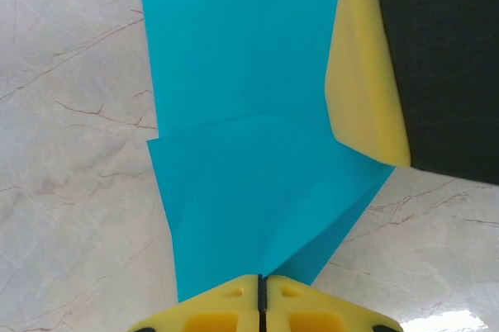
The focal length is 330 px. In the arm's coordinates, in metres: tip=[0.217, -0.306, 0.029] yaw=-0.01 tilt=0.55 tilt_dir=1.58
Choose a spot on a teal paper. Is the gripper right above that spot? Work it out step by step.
Teal paper: at (249, 136)
Spot straight below the gripper: (262, 281)
Offset right in the image ≈ -0.004 m
Offset up in the image ≈ 0.048 m
Image right, in the arm's axes = (cos(yaw), sin(yaw)) = (cos(-0.01), sin(-0.01)) = (1.000, -0.010)
Image up, in the arm's axes = (-sin(yaw), cos(yaw)) = (0.010, 1.000)
Move = offset right × image right + offset up × image up = -0.004 × (1.000, -0.010) + 0.048 × (0.010, 1.000) = (-0.004, 0.048) m
Target = tip + move = (0.217, -0.306) + (-0.004, 0.048) = (0.213, -0.258) m
Distance to move = √((-0.004)² + 0.048²) = 0.048 m
Lined up (within 0.02 m)? 0.048 ≥ 0.02, so no
